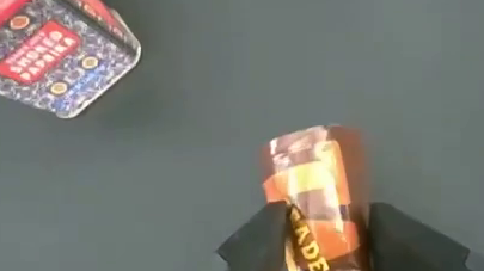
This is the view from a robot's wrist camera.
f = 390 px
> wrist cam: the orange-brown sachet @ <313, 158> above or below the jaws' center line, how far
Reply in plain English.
Relative to where the jaws point in the wrist view, the orange-brown sachet @ <313, 158> is 18 millimetres up.
